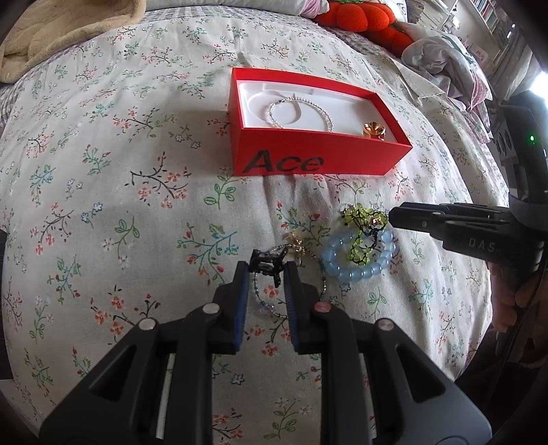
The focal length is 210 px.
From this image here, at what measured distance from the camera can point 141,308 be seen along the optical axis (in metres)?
0.121

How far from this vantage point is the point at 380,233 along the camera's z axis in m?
0.183

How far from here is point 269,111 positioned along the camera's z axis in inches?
6.90

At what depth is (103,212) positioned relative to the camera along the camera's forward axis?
135 mm

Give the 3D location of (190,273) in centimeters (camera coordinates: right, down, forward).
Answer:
(-5.4, 4.1, 14.2)

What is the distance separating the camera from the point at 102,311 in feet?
0.356

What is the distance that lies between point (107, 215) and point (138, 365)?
0.135m

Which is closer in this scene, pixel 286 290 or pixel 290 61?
pixel 286 290

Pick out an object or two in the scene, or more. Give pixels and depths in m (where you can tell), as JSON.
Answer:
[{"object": "thin beaded bangle", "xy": [270, 301]}, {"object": "box", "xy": [318, 160], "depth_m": 0.178}, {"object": "small gold charm", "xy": [298, 241], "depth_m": 0.173}, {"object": "green beaded bracelet", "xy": [362, 236]}, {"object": "flowered bedspread", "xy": [102, 191], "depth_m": 0.141}, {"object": "orange plush", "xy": [360, 20]}]

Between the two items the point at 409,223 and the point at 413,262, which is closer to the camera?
the point at 409,223

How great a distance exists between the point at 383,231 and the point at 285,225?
0.100 metres

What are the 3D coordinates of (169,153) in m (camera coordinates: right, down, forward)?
(-0.087, -0.057, 0.173)

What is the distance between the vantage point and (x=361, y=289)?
0.156 meters

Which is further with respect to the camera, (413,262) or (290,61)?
(290,61)

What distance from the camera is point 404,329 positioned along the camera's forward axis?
14.3 cm

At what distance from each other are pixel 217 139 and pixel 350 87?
163 mm

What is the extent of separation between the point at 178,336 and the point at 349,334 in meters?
0.062

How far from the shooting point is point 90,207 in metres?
0.132
